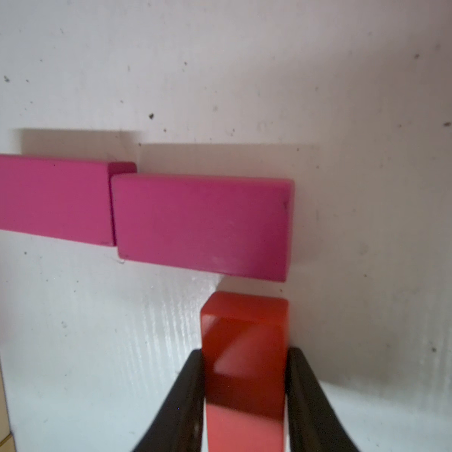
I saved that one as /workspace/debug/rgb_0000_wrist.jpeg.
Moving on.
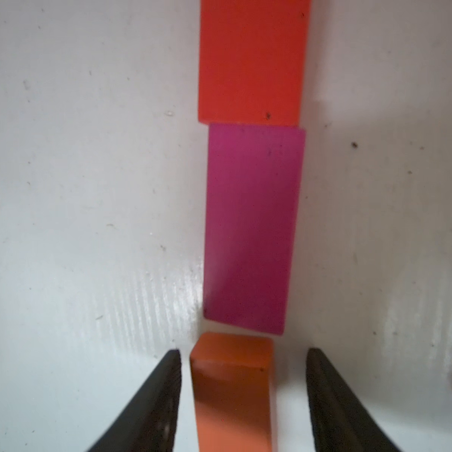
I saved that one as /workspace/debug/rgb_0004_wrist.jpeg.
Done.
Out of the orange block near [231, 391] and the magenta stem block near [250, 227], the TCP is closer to the orange block.
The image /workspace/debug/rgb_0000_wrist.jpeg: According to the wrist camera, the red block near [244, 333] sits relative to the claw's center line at 1.9cm up.
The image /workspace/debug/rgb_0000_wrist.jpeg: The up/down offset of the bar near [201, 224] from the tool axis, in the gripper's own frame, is 5.0cm up.
